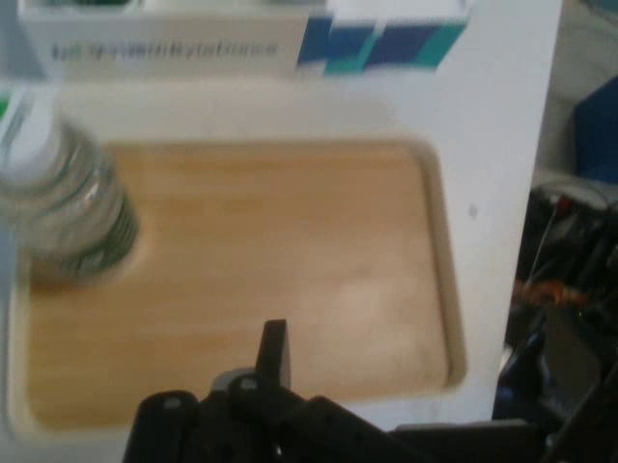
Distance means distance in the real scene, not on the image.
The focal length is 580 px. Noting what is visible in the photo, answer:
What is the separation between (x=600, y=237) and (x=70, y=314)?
0.802 metres

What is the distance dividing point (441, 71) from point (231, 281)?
25.0 cm

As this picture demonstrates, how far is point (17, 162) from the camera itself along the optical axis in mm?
240

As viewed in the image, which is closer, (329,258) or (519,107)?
(329,258)

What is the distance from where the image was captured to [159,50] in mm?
406

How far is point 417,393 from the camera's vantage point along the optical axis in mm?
427

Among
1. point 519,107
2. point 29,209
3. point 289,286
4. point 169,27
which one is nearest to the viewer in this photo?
point 29,209

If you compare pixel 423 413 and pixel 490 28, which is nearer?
pixel 423 413

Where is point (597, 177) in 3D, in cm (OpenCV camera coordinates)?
(53.9, -9.9, 110.6)

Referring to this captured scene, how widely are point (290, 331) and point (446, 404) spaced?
0.127 metres

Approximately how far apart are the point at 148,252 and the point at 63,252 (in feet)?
0.296

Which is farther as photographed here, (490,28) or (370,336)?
(490,28)

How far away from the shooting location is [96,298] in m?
0.394

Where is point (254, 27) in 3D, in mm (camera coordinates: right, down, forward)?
(-37, -137, 394)

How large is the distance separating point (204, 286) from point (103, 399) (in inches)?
3.79

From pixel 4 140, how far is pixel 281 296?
225mm

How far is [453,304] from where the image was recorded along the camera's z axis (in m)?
0.446

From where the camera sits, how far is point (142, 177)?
41.8cm

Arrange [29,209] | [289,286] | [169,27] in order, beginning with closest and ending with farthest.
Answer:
1. [29,209]
2. [169,27]
3. [289,286]

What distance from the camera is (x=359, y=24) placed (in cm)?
40.4

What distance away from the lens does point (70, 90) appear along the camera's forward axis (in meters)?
0.424

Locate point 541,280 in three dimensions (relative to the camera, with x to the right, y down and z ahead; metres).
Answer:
(0.354, 0.076, 0.899)

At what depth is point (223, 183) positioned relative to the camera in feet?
1.412
